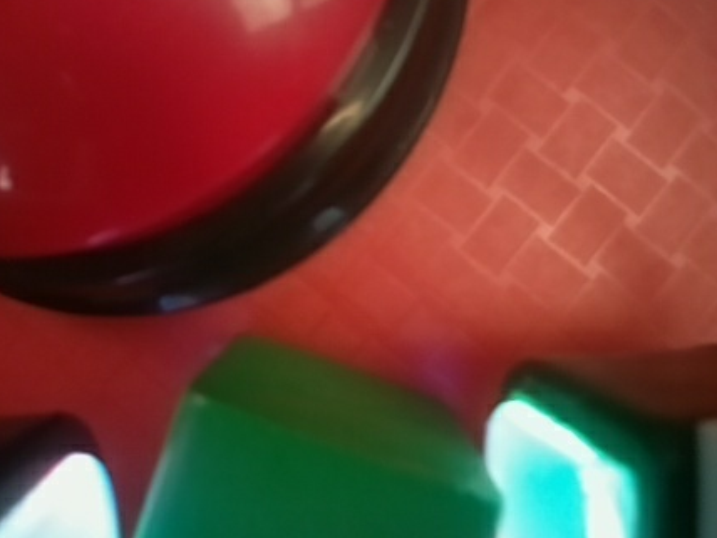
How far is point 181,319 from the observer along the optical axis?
0.231 ft

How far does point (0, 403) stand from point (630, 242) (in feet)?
0.283

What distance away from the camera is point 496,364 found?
0.238ft

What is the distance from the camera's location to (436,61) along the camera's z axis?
0.206 feet

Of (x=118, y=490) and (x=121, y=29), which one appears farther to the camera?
(x=118, y=490)

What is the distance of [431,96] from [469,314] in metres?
0.027

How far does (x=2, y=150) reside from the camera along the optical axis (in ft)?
0.136

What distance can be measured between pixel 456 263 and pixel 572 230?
0.015 metres

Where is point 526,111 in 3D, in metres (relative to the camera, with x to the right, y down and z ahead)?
(0.021, -0.020, 0.071)

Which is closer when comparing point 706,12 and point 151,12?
point 151,12

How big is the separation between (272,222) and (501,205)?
3.2cm

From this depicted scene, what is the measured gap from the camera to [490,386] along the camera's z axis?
0.073 m

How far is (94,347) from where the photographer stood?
70 mm

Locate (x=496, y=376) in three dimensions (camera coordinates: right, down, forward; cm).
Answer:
(1.8, 1.4, 7.3)

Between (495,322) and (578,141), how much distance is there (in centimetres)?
2.5

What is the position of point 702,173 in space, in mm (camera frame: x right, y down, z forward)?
(44, -12, 73)

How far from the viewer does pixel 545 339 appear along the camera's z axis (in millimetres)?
73

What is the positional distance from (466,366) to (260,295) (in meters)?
0.028

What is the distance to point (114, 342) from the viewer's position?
70 millimetres

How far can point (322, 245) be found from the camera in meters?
0.069

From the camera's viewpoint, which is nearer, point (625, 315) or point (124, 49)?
point (124, 49)
